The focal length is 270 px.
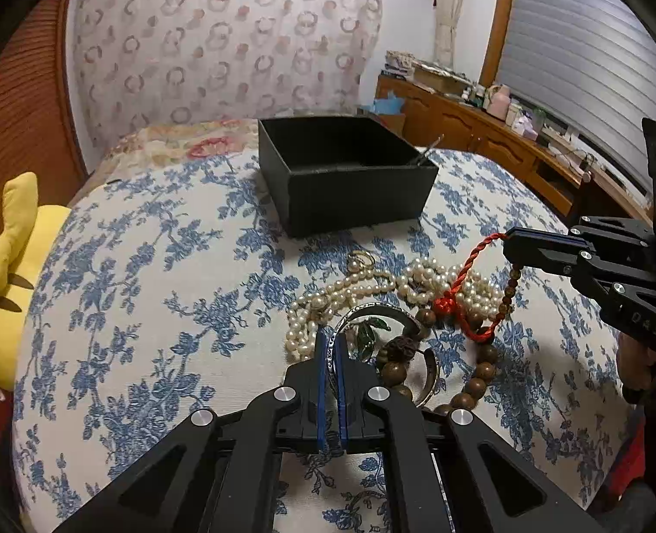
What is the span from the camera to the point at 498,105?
3.846 feet

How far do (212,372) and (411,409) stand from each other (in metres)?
0.106

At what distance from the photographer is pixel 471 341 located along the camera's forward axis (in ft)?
0.510

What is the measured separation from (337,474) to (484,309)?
14.6 cm

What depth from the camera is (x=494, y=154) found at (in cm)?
114.7

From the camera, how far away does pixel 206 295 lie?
159 mm

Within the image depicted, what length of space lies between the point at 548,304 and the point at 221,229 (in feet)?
0.985

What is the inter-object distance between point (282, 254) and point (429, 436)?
0.502ft

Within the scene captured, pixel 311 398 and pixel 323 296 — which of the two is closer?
pixel 311 398

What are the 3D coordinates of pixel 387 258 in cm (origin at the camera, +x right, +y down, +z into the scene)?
(4.5, -0.6, 20.0)

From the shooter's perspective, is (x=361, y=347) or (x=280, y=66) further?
(x=280, y=66)

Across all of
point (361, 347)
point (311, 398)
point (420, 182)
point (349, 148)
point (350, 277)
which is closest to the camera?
point (311, 398)

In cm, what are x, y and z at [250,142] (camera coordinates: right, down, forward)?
(-32.2, -51.7, 99.4)

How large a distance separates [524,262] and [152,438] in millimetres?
220

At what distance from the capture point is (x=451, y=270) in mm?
186

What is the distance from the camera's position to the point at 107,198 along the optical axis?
0.223 m

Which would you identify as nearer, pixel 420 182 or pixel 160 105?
pixel 420 182

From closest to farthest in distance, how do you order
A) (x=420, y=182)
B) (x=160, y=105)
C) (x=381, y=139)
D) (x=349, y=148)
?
1. (x=420, y=182)
2. (x=381, y=139)
3. (x=349, y=148)
4. (x=160, y=105)

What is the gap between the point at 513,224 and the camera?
268mm

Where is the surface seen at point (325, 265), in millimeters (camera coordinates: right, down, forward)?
(-2, -1, 187)

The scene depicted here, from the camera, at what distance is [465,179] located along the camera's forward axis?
0.324 m

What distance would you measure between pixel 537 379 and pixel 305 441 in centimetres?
17.7

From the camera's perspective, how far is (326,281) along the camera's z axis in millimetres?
178
